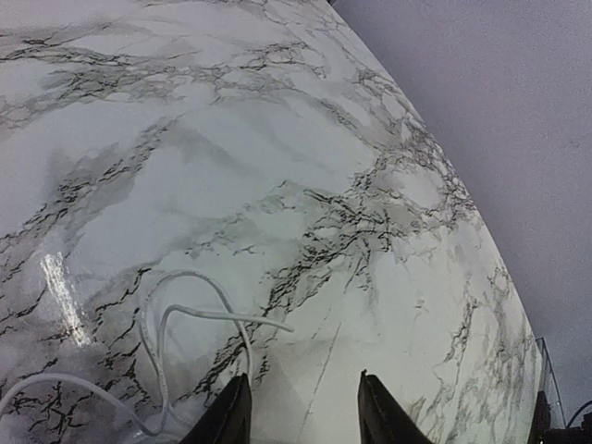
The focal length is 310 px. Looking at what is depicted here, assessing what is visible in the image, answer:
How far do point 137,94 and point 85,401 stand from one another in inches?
5.81

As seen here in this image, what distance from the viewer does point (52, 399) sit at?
71mm

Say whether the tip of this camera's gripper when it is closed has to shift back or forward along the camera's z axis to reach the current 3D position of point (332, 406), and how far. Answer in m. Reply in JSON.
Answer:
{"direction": "forward", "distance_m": 0.042}

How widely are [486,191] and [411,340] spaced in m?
0.337

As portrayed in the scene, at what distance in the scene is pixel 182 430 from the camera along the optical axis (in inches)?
3.69

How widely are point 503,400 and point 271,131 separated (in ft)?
1.081

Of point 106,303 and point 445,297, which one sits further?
point 445,297

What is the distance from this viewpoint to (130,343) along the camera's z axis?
0.098m

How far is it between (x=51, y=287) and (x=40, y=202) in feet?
0.116

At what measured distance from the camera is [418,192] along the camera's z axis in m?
0.284

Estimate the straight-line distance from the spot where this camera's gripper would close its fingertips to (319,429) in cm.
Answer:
5.3

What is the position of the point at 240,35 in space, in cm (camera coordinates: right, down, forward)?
(-5.2, -16.1, 22.5)

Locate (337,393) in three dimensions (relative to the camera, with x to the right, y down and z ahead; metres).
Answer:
(0.018, 0.082, 0.140)

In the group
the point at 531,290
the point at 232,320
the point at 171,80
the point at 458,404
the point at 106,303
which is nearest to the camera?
the point at 106,303

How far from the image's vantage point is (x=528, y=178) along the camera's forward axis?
370 mm

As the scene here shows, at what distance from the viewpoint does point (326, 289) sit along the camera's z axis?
0.164 m

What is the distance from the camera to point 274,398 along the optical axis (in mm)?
121

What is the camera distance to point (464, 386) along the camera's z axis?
0.677ft

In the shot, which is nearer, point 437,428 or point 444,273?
point 437,428

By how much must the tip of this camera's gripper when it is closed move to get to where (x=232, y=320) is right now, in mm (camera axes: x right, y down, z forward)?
(-30, -14, 34)

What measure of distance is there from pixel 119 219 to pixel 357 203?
0.152 m

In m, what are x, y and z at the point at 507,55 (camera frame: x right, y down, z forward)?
(0.295, -0.249, 0.334)

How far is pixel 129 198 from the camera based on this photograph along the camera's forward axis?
0.121m

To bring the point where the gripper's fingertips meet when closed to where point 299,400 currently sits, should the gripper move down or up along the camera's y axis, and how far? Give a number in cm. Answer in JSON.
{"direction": "down", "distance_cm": 2.5}

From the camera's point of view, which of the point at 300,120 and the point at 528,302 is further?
the point at 528,302

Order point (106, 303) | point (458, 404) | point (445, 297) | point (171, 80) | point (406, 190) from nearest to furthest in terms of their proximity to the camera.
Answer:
point (106, 303)
point (171, 80)
point (458, 404)
point (445, 297)
point (406, 190)

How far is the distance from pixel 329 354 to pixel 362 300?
42 mm
